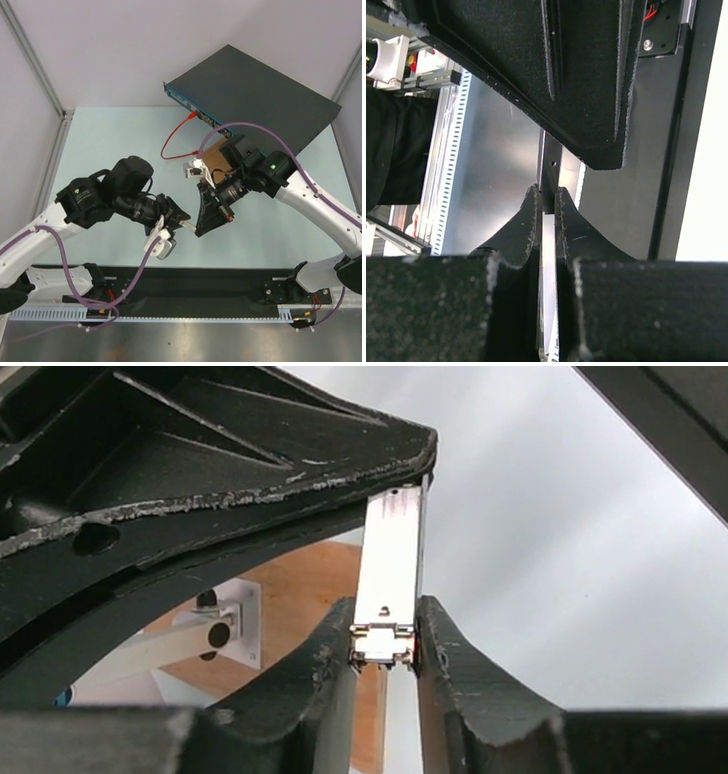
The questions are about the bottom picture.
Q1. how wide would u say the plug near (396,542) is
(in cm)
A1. 1.3 cm

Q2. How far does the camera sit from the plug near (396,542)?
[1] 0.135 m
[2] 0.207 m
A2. 1

